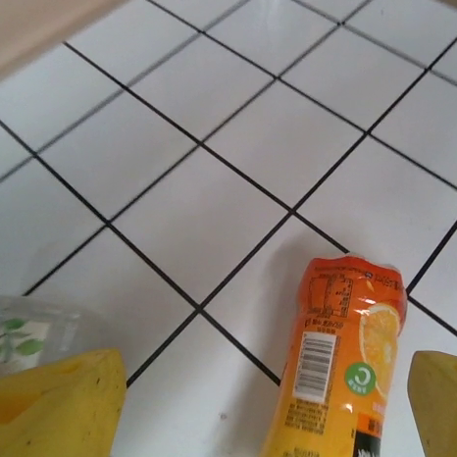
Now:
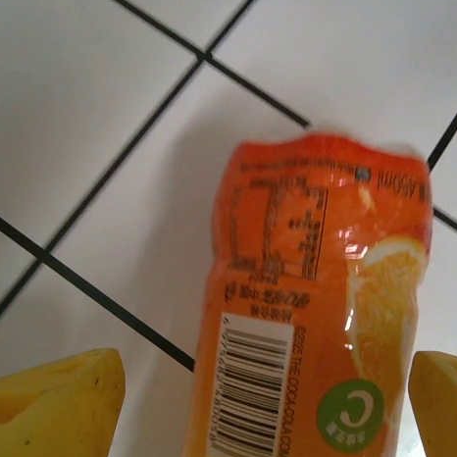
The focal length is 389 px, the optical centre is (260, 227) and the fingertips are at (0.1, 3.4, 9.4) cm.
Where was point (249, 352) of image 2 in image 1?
[315, 347]
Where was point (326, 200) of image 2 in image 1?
[352, 284]
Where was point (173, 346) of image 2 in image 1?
[266, 368]
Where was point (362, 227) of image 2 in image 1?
[367, 297]
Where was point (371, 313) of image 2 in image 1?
[370, 334]
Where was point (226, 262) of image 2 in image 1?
[306, 310]
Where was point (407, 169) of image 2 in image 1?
[389, 275]
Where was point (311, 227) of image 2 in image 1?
[345, 295]
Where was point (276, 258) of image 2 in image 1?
[329, 308]
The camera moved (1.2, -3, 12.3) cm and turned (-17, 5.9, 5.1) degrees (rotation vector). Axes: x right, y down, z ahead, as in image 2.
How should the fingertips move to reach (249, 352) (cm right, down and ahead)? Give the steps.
Same point in image 1: (315, 347)
Lens distortion: small
With the camera's turn undone = (315, 347) rotated by (17, -5.9, -5.1) degrees = (278, 224)
Disparity in y = 224 − 352 = -128 px
Pixels from centre = 224 − 227 = -3 px
Depth = (focal length × move down − pixels from centre × move ahead) ÷ disparity = (389 × (-3) − (-3) × 12.3) ÷ (-128) = (-1167 − (-36.9)) ÷ (-128) = -1130.1 ÷ (-128) = 8.8 cm
Right of the camera = (x − centre x) × depth ÷ focal length = (249 − 260) × 8.8 ÷ 389 = -0.2 cm
Down from the camera = (y − centre y) × depth ÷ focal length = (352 − 227) × 8.8 ÷ 389 = 2.8 cm
From the fingertips = (right, down, depth) − fingertips = (-0.2, 2.8, 8.8) − (0.1, 3.4, 9.4) = (-0.3, -0.6, -0.6) cm
Would closing now pinch that exact spot? yes
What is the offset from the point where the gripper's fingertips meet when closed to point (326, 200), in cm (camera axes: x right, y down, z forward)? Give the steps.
Same point in image 1: (352, 284)
Lens distortion: small
With the camera's turn undone = (352, 284) rotated by (17, -5.9, -5.1) degrees = (310, 161)
Disparity in y = 161 − 200 = -39 px
Pixels from centre = 161 − 227 = -66 px
Depth = (focal length × move down − pixels from centre × move ahead) ÷ disparity = (389 × (-3) − (-66) × 12.3) ÷ (-39) = (-1167 − (-811.8)) ÷ (-39) = -355.2 ÷ (-39) = 9.1 cm
Right of the camera = (x − centre x) × depth ÷ focal length = (326 − 260) × 9.1 ÷ 389 = 1.5 cm
Down from the camera = (y − centre y) × depth ÷ focal length = (200 − 227) × 9.1 ÷ 389 = -0.6 cm
From the fingertips = (right, down, depth) − fingertips = (1.5, -0.6, 9.1) − (0.1, 3.4, 9.4) = (1.4, -4.0, -0.3) cm
Would closing now pinch that exact spot? no
